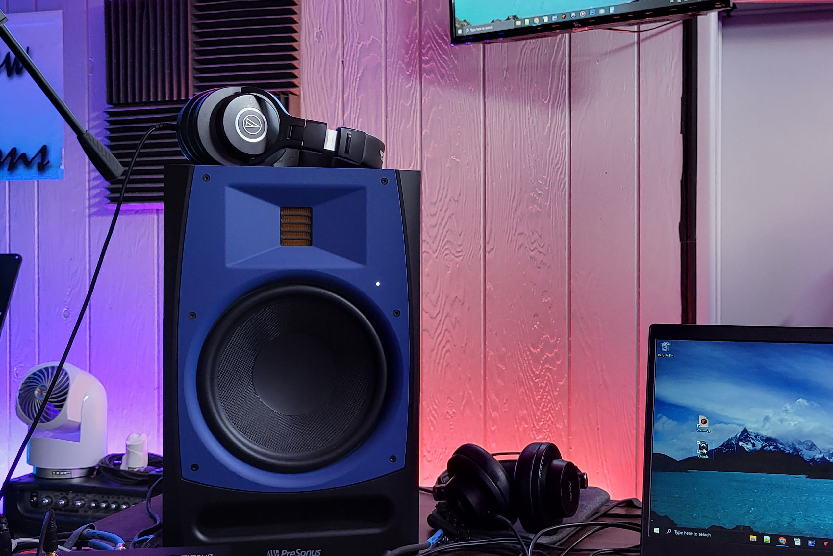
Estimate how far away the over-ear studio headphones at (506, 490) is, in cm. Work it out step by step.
Edge pixels: (433, 488), (585, 486)
True span ~ 17.5 cm
Apparent span = sqrt((585 - 433)**2 + (488 - 486)**2) = 152 px
Focal length ~ 990 px
Depth = focal length * true span / apparent span = 990 * 17.5 / 152 = 114.0 cm
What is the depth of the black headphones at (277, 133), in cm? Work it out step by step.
Edge pixels: (177, 141), (384, 145)
True span ~ 22.4 cm
Apparent span = sqrt((384 - 177)**2 + (145 - 141)**2) = 207 px
Depth = focal length * true span / apparent span = 990 * 22.4 / 207 = 107.1 cm
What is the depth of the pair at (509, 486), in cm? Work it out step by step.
Edge pixels: (433, 489), (586, 485)
True span ~ 17.6 cm
Apparent span = sqrt((586 - 433)**2 + (489 - 485)**2) = 153 px
Depth = focal length * true span / apparent span = 990 * 17.6 / 153 = 113.9 cm
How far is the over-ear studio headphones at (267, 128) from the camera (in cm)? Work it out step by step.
Edge pixels: (177, 139), (384, 144)
True span ~ 22.5 cm
Apparent span = sqrt((384 - 177)**2 + (144 - 139)**2) = 207 px
Depth = focal length * true span / apparent span = 990 * 22.5 / 207 = 107.6 cm
